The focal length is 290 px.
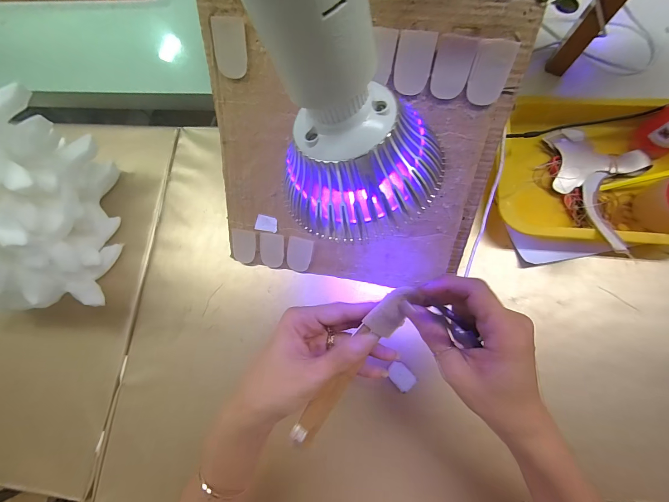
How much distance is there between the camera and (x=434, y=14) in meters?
0.259

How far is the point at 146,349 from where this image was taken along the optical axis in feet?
1.307

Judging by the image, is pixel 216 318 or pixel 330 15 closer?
pixel 330 15

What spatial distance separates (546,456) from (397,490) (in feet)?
0.642

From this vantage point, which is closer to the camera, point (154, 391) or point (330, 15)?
point (330, 15)

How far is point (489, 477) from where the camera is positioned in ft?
1.035

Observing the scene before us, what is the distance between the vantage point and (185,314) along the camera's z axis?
401 millimetres

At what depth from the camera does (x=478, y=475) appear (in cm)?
32.0

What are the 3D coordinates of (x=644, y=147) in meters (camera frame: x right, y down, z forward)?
(0.412, -0.137, 0.390)

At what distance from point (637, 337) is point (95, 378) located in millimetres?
676

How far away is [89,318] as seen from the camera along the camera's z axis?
16.08 inches

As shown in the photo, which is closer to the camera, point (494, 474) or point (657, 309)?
point (494, 474)

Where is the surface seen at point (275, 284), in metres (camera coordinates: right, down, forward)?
(-0.081, 0.045, 0.400)

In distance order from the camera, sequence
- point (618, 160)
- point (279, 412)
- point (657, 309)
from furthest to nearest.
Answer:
1. point (618, 160)
2. point (657, 309)
3. point (279, 412)

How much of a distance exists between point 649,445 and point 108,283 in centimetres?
69.9

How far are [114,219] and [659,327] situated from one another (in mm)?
729

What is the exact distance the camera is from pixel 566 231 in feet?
1.171

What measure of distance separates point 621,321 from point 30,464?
746 millimetres

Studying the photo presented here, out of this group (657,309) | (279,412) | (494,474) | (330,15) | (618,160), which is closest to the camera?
(330,15)

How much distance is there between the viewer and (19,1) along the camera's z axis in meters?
0.522

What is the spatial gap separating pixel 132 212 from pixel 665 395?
2.389ft

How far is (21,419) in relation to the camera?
381 mm

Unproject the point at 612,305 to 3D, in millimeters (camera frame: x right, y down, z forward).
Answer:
(335, 66, 355)
